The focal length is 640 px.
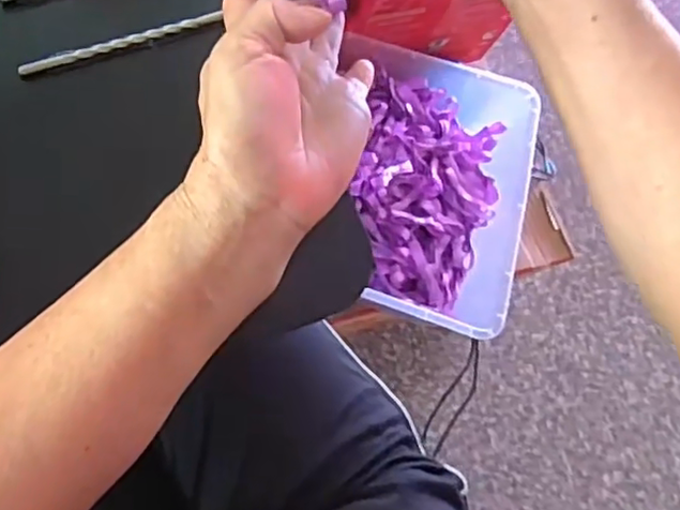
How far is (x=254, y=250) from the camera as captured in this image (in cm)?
25.9

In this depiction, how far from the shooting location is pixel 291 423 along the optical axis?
0.452 m

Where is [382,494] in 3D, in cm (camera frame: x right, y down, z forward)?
(2.0, 15.0, 47.0)

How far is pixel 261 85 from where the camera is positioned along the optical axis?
24.9 cm

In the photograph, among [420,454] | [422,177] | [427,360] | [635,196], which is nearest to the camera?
[635,196]

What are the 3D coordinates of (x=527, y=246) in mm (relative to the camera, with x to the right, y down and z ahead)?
(223, -20, 887)

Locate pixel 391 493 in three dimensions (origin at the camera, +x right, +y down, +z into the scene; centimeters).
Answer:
(2.6, 15.0, 47.3)

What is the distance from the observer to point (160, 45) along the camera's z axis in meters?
0.325

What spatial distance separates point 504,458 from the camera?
1109 mm

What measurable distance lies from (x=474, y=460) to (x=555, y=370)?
196mm

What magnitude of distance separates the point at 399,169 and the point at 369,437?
34.6cm

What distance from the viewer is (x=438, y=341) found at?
1106 millimetres

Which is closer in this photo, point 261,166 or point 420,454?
point 261,166

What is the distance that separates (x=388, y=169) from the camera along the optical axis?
0.736 metres

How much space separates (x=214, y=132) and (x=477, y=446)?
0.949 meters

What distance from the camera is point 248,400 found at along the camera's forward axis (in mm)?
445

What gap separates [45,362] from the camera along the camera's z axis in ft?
0.765

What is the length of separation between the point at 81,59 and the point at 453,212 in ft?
1.766

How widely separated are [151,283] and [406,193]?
53.3cm

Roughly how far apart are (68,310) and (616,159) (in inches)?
9.79

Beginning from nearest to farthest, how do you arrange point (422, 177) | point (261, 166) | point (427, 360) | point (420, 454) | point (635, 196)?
point (261, 166)
point (635, 196)
point (420, 454)
point (422, 177)
point (427, 360)

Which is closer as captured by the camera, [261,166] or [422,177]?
[261,166]
